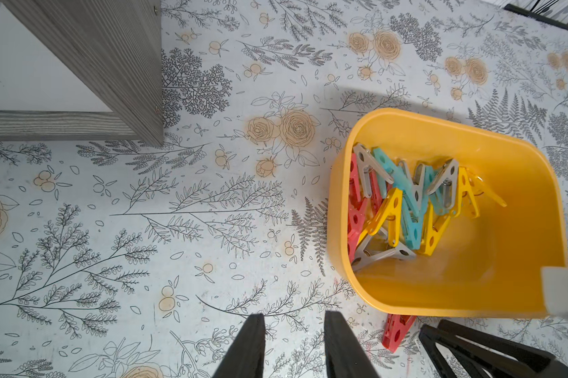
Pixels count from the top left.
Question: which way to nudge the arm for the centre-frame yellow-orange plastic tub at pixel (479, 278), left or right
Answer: Confirmed: right.

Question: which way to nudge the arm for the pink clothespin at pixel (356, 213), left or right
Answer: Confirmed: right.

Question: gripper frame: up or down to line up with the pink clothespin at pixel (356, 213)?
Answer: To aim directly at the pink clothespin at pixel (356, 213), the end effector must shift, in its own frame, down.

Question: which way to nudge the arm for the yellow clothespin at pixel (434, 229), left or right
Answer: Confirmed: right.

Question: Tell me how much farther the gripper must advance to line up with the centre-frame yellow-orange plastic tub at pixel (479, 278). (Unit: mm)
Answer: 133 mm along the approach axis.

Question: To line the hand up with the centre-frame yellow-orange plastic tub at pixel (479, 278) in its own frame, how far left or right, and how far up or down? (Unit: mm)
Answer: Go 224 mm right and 118 mm down.

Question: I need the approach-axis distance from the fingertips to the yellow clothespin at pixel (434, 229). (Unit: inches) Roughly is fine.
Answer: 6 in forward.

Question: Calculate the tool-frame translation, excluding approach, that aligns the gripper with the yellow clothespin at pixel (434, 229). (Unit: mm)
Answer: It's 163 mm right and 62 mm down in the gripper's frame.

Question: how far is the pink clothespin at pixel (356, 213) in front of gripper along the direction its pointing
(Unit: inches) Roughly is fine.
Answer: About 5 in.

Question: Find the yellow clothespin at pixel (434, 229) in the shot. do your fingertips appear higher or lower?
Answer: The fingertips are lower in the shot.

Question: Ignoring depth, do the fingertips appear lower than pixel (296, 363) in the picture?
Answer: No.

